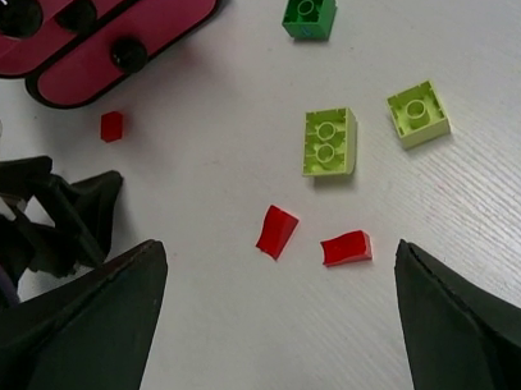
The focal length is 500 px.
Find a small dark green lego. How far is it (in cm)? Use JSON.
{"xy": [310, 8], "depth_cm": 38.5}
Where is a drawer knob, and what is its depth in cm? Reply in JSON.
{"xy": [14, 17], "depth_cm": 28.9}
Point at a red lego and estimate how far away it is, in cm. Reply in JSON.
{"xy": [279, 223], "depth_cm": 34.6}
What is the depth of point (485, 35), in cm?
33.9
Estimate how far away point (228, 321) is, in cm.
35.4
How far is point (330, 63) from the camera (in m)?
0.381
